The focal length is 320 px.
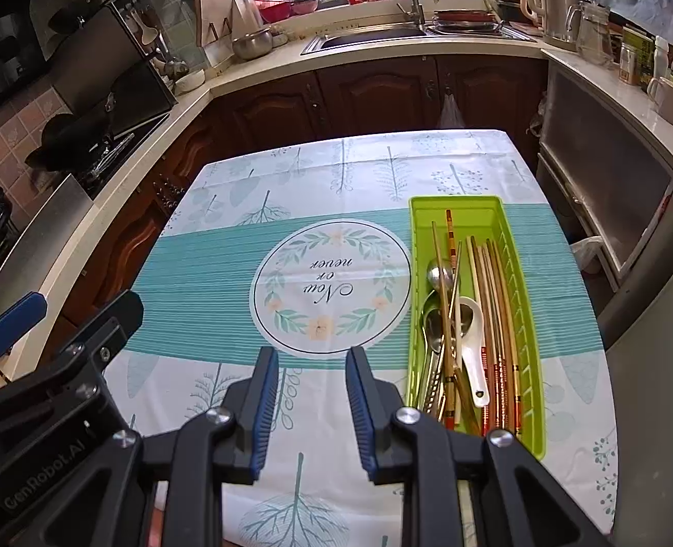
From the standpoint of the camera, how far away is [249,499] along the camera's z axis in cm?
23.3

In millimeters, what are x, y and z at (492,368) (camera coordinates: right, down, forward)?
(148, 88, 262)

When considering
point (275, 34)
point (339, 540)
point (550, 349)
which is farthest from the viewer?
point (275, 34)

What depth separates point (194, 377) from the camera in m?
0.33

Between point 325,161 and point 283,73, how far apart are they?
0.48m

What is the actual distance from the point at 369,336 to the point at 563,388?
0.710 feet

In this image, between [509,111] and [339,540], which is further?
[509,111]

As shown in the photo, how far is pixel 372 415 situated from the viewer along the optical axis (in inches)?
3.24

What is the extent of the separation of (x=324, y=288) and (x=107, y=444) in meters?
0.32

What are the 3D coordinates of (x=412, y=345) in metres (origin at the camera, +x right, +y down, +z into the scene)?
(0.065, 0.061, 0.256)

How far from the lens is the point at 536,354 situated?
22.4 centimetres

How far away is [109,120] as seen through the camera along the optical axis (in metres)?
0.62

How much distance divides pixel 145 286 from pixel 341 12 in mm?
1335

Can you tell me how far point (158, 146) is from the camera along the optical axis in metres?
0.62

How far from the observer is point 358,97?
0.86 meters

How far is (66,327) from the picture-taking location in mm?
395

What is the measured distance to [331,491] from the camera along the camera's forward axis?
9.08 inches

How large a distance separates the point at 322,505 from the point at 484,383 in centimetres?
17.6

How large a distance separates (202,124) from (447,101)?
75.9 centimetres

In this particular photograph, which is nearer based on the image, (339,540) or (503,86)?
(339,540)

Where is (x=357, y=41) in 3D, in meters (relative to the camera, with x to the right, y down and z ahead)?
(0.087, -0.785, 0.856)

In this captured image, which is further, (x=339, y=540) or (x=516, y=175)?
(x=516, y=175)

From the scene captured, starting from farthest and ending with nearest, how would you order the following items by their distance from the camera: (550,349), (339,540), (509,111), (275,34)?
1. (275,34)
2. (509,111)
3. (550,349)
4. (339,540)
